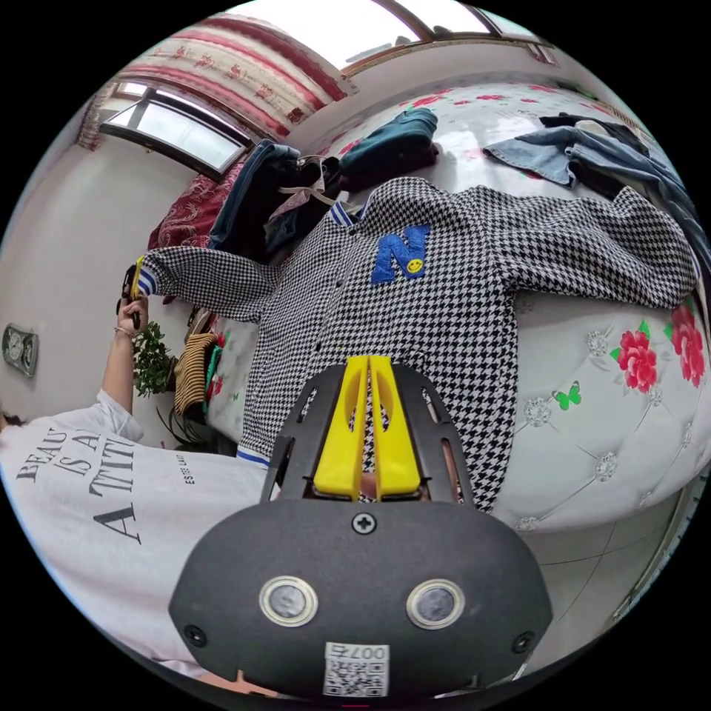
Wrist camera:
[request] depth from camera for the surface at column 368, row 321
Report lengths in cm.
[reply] 29.3
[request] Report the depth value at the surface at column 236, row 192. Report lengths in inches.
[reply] 15.0
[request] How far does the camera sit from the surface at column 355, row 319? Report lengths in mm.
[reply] 308
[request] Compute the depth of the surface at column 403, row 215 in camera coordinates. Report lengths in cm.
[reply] 28.8
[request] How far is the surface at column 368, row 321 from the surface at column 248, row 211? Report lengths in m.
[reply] 0.493
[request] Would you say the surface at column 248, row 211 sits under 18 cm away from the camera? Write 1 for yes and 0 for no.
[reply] 0
